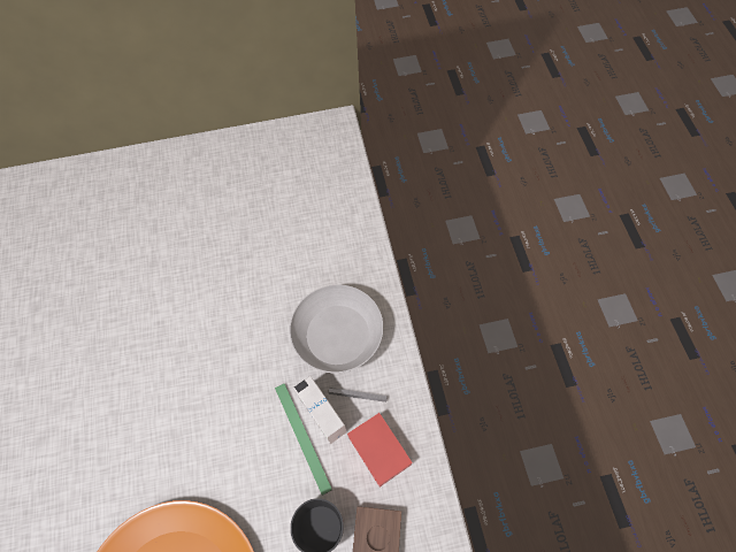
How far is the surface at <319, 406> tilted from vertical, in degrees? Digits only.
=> 90
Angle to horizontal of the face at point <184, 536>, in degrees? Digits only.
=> 2
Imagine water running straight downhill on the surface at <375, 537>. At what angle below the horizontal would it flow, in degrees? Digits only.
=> 1
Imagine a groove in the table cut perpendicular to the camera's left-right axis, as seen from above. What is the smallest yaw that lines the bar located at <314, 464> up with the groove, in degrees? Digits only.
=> 24
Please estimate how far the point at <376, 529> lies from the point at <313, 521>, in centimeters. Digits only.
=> 6.8
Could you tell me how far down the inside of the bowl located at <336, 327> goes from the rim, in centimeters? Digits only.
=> 2.5
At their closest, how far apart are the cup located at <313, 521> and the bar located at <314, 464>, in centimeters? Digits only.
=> 0.9
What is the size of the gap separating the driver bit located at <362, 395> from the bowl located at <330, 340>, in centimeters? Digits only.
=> 2.2
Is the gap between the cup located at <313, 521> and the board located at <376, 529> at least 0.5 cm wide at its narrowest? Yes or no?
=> yes
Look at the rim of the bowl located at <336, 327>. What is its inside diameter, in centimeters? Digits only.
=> 10.8
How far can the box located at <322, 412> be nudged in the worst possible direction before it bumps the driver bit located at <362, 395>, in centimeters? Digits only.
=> 0.7
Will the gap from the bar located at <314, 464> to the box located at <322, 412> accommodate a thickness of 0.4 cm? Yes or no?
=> yes
